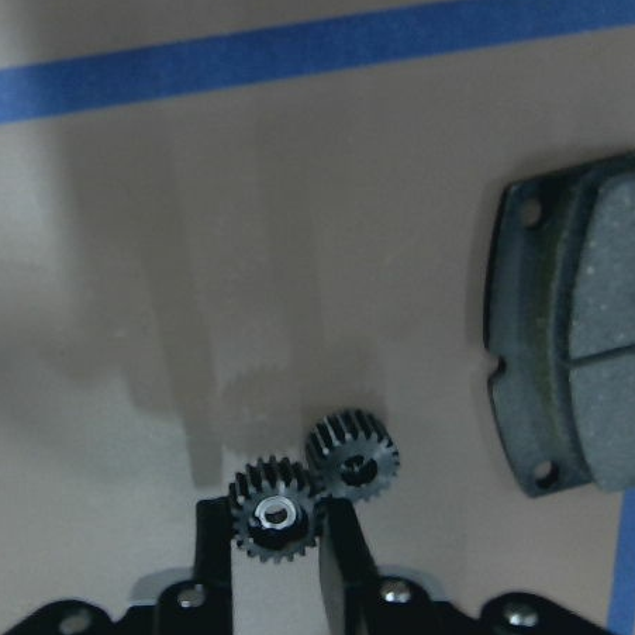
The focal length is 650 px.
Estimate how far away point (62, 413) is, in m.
0.16
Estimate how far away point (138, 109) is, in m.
0.13
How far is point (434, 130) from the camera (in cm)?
14.0
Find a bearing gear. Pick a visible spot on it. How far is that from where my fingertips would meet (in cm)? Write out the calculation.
Where the fingertips would meet: at (274, 539), depth ≈ 16.0 cm
Bearing gear: at (352, 451), depth ≈ 15.6 cm
Forward = object depth - fingertip depth = 15.6 - 16.0 = -0.4 cm
Right of the fingertips ≈ 1.8 cm
Down from the fingertips ≈ -2.3 cm
Straight-line distance = sqrt(forward^2 + right^2 + down^2) = sqrt((-0.4)^2 + 1.8^2 + (-2.3)^2) = 2.9 cm
